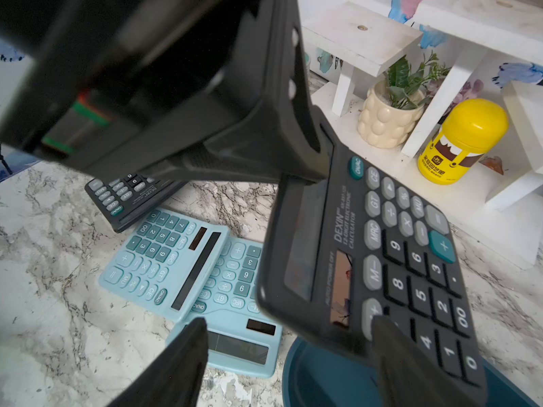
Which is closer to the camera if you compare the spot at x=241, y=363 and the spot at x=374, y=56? spot at x=241, y=363
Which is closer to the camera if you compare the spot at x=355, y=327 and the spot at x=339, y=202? spot at x=355, y=327
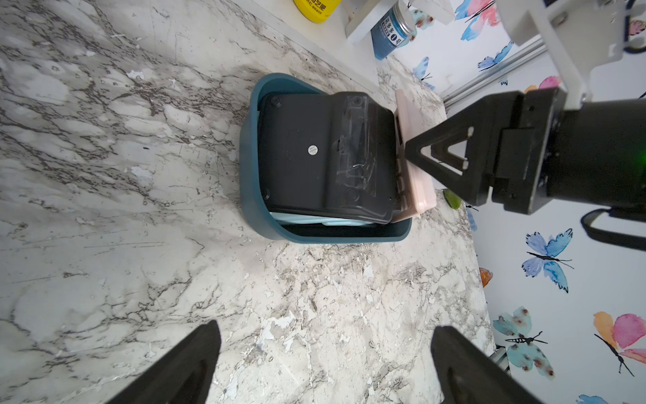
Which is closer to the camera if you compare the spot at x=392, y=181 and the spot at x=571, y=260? spot at x=392, y=181
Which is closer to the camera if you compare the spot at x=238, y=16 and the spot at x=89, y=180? spot at x=89, y=180
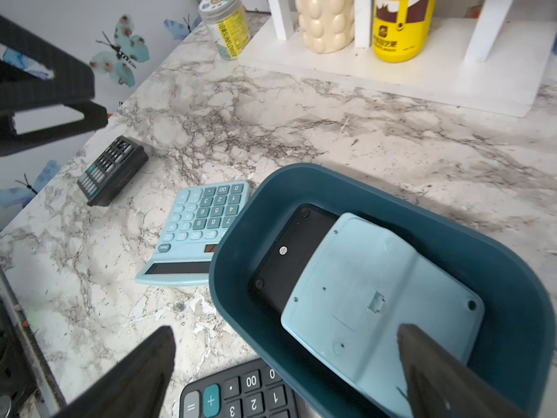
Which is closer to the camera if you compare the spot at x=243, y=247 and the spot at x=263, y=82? spot at x=243, y=247
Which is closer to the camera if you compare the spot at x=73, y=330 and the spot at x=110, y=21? spot at x=73, y=330
